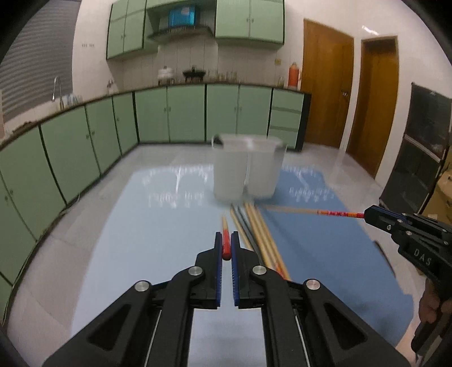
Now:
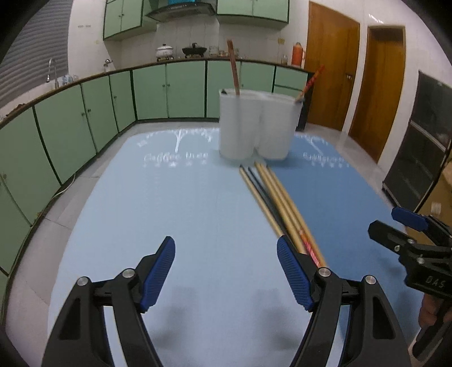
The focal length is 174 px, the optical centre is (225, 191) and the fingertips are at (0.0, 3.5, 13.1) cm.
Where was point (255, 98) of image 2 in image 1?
[242, 148]
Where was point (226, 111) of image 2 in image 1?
[218, 160]
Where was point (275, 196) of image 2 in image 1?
[258, 234]
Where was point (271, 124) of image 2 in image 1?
[257, 169]
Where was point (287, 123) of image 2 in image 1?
[271, 167]
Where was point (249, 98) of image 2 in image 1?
[236, 149]
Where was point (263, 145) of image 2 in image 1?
[251, 186]
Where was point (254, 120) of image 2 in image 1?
[242, 166]
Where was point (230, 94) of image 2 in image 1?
[221, 147]
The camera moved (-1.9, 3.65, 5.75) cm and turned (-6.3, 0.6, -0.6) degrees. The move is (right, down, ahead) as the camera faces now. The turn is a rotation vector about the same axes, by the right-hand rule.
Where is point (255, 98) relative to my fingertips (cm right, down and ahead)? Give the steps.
Match in image 1: (242, 148)
Lens distortion: too large to triangulate
Estimated depth ≈ 24.5 cm
Right of the camera ≈ 4.8 cm
Down from the camera ≈ -15.0 cm
Offset = (right, down, depth) - fingertips = (4.8, -15.0, 24.5) - (0.0, 3.5, 13.1) = (4.8, -18.5, 11.4) cm
If I closed now, would that point be between the fingertips? no
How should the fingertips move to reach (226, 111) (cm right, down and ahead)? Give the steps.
Match in image 1: (218, 160)
Lens distortion: too large to triangulate
Estimated depth ≈ 26.2 cm
Right of the camera ≈ 0.2 cm
Down from the camera ≈ -13.2 cm
Offset = (right, down, depth) - fingertips = (0.2, -13.2, 26.2) - (0.0, 3.5, 13.1) = (0.2, -16.7, 13.1) cm
If I closed now, would that point be between the fingertips? no
